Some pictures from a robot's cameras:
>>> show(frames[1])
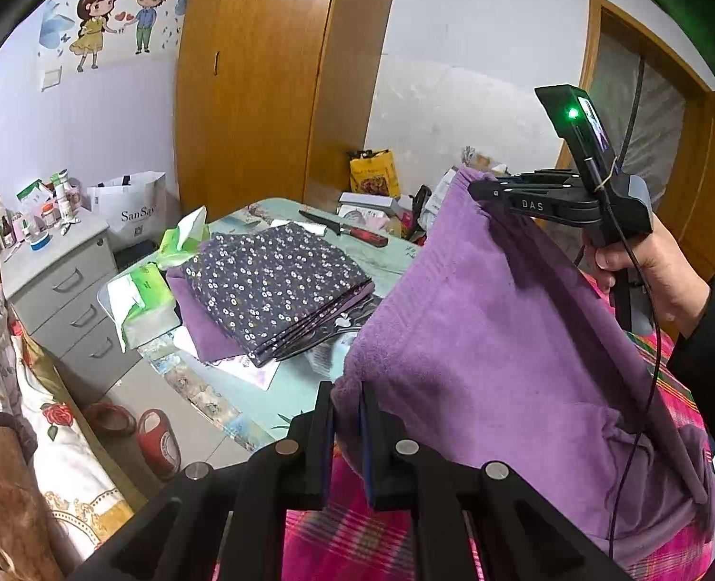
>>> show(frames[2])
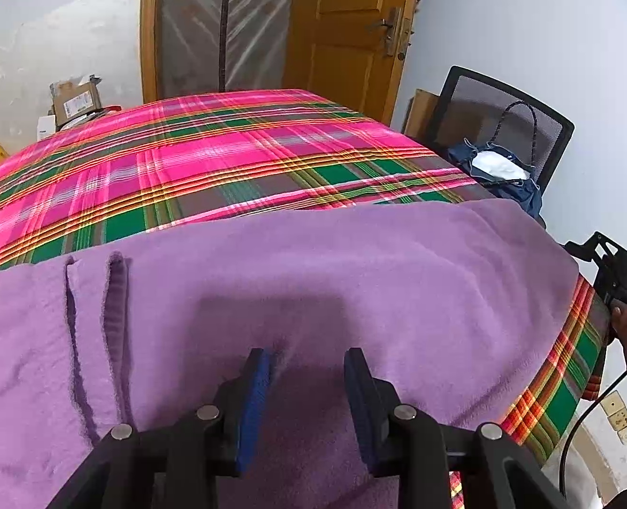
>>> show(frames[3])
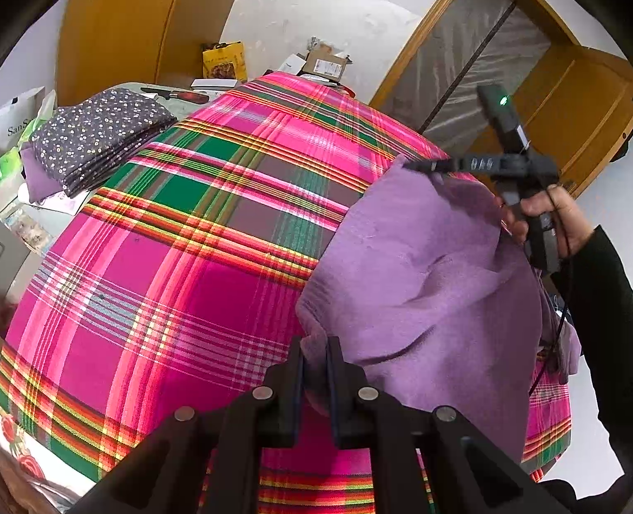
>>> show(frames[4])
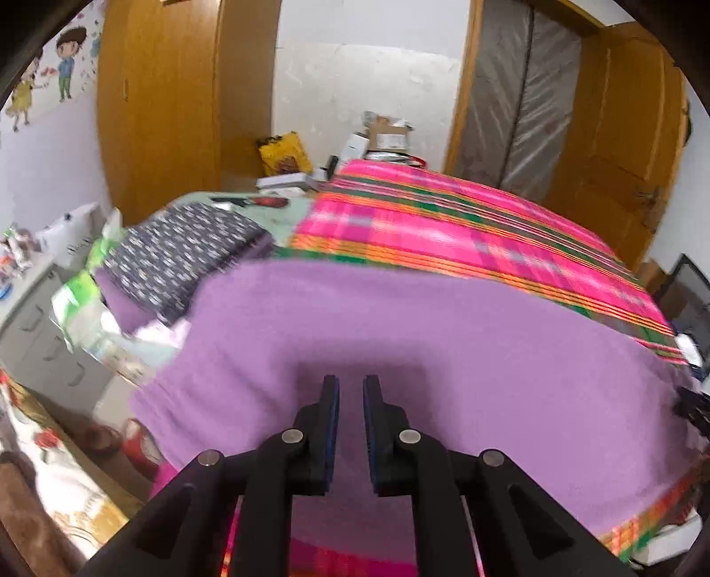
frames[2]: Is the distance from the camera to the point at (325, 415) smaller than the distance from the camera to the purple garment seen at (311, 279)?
Yep.
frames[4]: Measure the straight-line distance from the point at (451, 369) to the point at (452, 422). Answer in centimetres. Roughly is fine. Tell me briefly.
Best guess: 3 cm.
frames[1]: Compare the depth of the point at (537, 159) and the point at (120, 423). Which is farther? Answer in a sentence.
That's the point at (537, 159).
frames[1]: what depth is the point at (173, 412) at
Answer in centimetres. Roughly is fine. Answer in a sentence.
It's 75 cm away.
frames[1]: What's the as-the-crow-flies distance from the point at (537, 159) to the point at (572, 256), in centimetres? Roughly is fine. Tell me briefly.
Around 70 cm, point to point.
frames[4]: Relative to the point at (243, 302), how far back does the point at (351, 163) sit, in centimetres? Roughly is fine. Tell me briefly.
Something like 35 cm.
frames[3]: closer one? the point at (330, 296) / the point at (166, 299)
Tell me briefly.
Looks like the point at (166, 299).
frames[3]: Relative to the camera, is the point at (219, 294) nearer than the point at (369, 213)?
Yep.
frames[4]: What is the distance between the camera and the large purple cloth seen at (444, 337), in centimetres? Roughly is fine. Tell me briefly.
17 cm or so.
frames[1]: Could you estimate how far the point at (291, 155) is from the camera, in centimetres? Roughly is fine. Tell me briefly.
Looks like 98 cm.
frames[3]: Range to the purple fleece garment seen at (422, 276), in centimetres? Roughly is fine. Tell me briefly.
20 cm.
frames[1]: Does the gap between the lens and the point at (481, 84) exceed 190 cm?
Nope.
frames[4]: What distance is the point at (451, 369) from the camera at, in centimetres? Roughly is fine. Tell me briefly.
Estimated at 16 cm.
